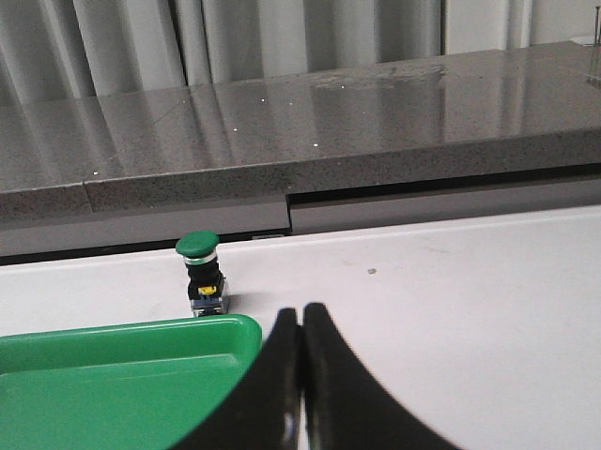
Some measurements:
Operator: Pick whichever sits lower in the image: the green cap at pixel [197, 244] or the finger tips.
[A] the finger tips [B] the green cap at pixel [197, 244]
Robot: [A] the finger tips
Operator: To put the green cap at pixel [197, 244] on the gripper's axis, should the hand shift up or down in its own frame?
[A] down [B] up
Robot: [A] down
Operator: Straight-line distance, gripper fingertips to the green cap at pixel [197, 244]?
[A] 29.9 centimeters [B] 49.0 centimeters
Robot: [A] 29.9 centimeters
